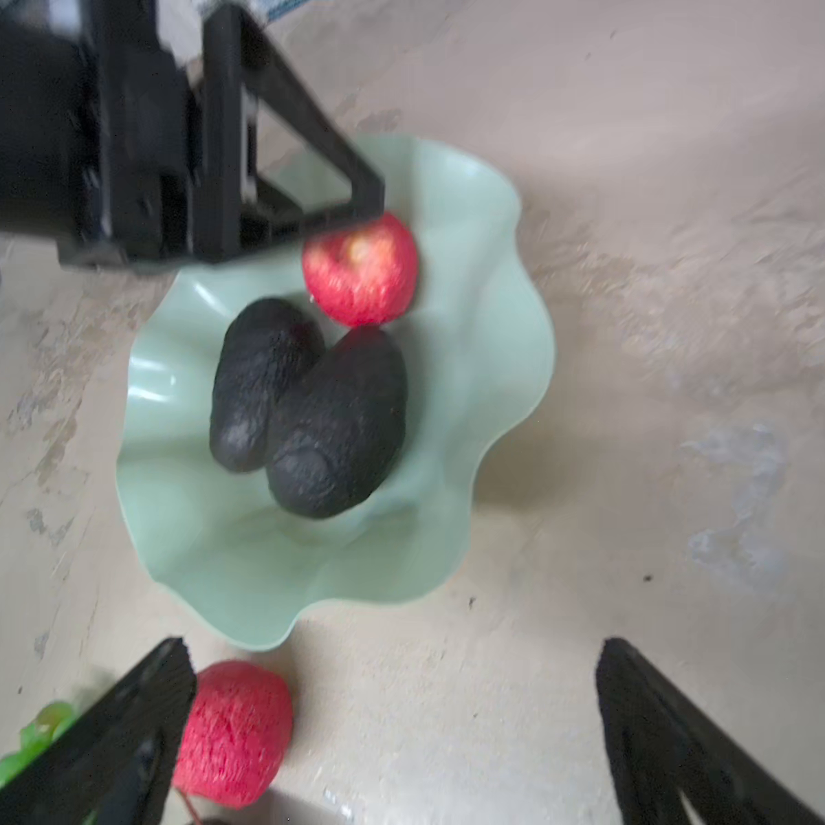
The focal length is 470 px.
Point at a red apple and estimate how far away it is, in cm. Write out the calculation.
Pixel: (360, 269)
Edge pixels: (310, 295), (418, 256)
Size in pixels = sqrt((418 - 310)**2 + (295 - 256)**2) = 115 px
Real size ~ 5.5 cm
Distance = focal length * real size / size in pixels = 470 * 5.5 / 115 = 22.5 cm
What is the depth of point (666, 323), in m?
0.20
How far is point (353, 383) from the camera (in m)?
0.20
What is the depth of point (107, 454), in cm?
35.7
